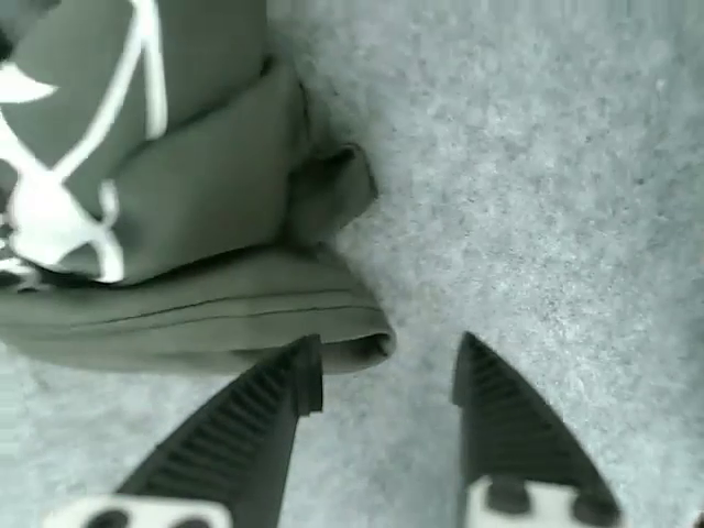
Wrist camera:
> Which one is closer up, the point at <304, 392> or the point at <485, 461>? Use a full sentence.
Depth-wise, of the point at <304, 392> and the point at <485, 461>, the nearer is the point at <485, 461>.
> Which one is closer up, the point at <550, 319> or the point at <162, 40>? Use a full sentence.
Depth-wise, of the point at <550, 319> and the point at <162, 40>, the nearer is the point at <162, 40>.
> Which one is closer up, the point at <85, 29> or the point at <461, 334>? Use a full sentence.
Depth-wise, of the point at <85, 29> and the point at <461, 334>, the nearer is the point at <85, 29>.
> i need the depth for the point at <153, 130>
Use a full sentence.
The point at <153, 130> lies at roughly 13.5 centimeters from the camera.
